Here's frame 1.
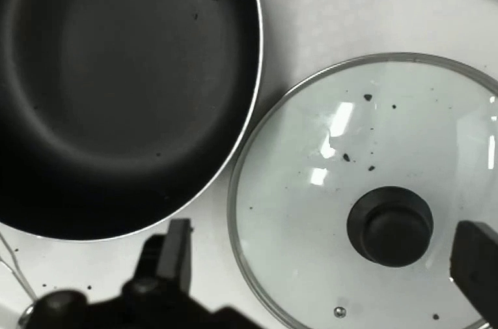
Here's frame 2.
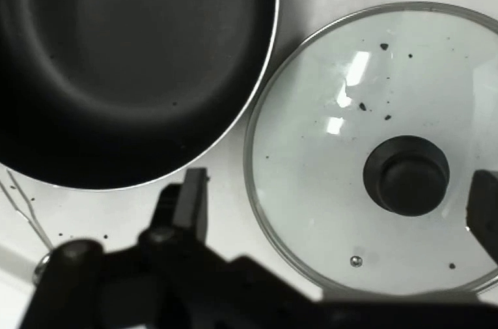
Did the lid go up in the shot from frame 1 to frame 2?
yes
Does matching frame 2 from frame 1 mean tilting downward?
yes
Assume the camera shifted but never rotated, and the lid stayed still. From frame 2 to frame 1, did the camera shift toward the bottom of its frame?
no
